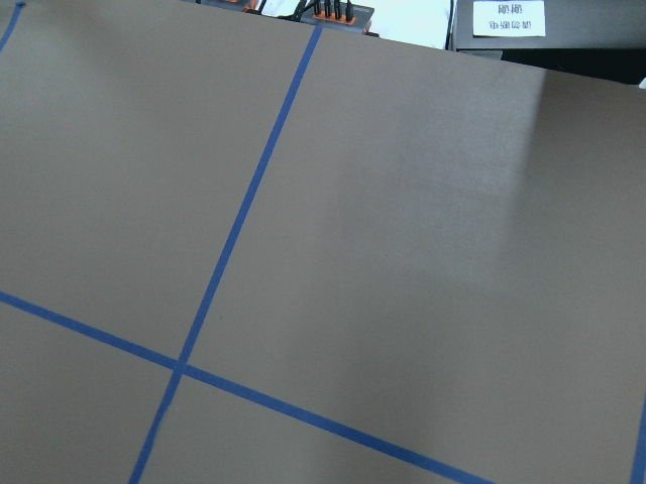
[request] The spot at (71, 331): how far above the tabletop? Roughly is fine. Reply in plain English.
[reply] Its height is 0 cm.
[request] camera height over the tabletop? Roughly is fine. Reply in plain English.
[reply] The camera is at 44 cm.
